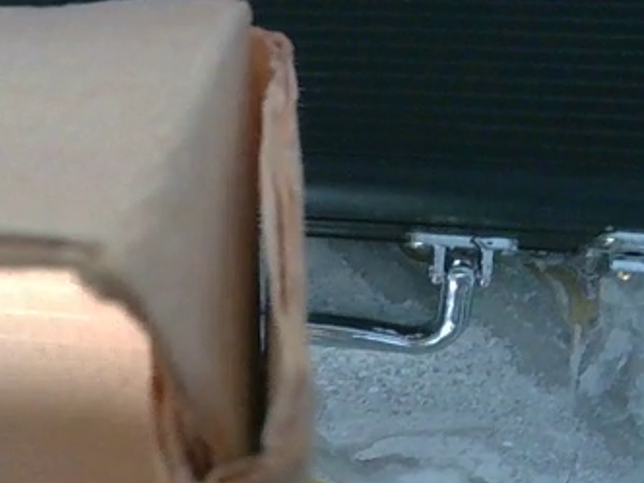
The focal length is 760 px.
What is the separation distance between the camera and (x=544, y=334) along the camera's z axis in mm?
274

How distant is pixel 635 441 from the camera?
0.27m

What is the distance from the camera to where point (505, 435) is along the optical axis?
267 mm

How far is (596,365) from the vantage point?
27.2 centimetres

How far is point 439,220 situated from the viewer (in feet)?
0.76

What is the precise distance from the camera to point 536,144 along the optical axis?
222mm

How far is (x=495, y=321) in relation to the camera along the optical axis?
27.5 centimetres

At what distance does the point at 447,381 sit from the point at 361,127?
0.329 ft

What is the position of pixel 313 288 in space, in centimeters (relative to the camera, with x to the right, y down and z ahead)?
(-0.4, 1.7, 27.9)

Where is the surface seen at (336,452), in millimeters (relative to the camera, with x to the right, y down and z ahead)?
(5, 74, 267)

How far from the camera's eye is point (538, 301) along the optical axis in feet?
0.91

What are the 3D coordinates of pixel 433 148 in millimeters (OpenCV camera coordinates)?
(32, -27, 223)

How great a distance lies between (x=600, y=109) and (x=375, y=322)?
3.93 inches

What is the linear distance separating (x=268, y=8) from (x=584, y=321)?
15.3 centimetres

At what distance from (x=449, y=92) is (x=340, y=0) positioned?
0.143 ft

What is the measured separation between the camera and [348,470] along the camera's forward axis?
26.6 cm

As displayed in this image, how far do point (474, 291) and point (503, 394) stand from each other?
3.7cm

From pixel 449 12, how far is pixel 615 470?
0.16 meters
